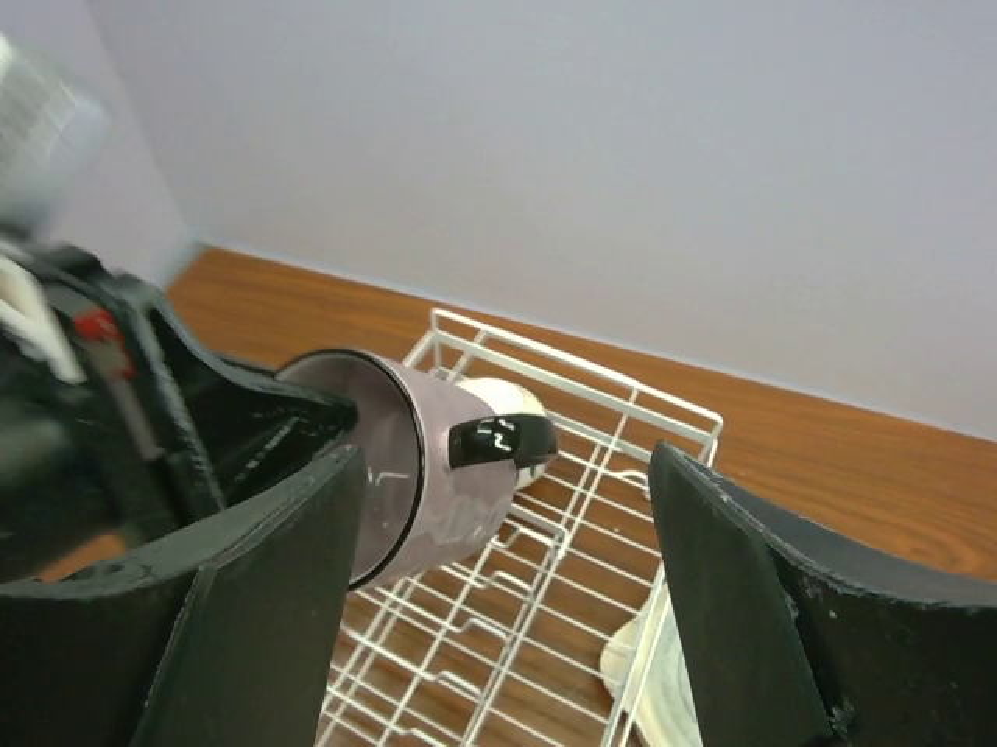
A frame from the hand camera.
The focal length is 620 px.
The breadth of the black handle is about 1.4 centimetres.
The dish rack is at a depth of 48.0 centimetres.
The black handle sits 20.7 centimetres from the camera.
